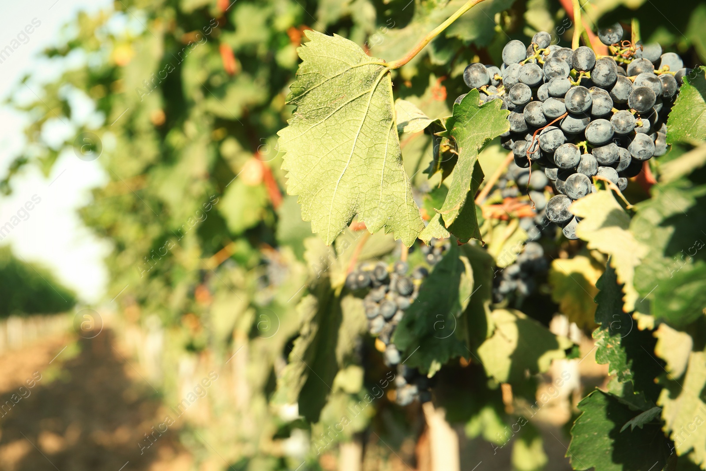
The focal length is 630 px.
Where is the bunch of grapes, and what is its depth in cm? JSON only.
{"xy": [581, 111], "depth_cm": 32.6}
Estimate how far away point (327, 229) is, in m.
0.346
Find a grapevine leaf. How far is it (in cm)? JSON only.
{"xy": [346, 142], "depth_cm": 35.0}
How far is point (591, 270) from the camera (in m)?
0.500
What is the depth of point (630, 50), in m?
0.358
